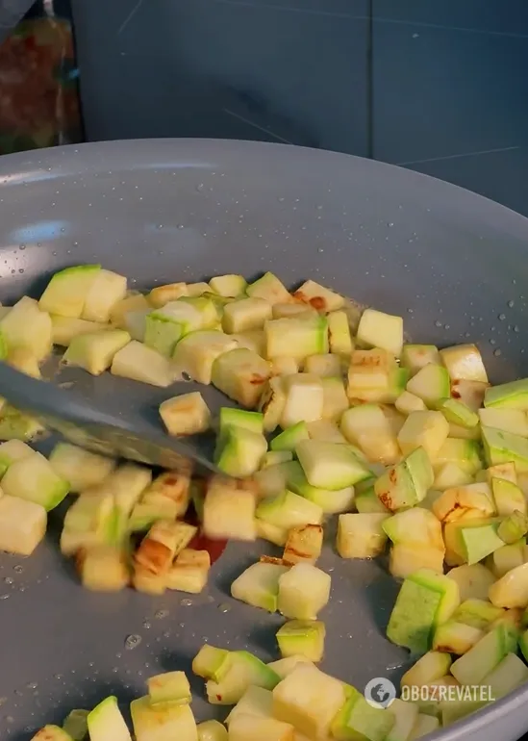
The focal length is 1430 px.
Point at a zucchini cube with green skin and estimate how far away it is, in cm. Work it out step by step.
Position in the image: (421, 609)
Edge pixels: (400, 645), (442, 575)
Apparent size = √((442 − 400)² + (645 − 575)²) = 82 px
Actual size ≈ 2.0 cm
Depth = focal length × actual size / apparent size = 1430 × 2.0 / 82 = 34.9 cm
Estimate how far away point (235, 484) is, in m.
0.385
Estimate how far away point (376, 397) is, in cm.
41.3
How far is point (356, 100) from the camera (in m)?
0.437
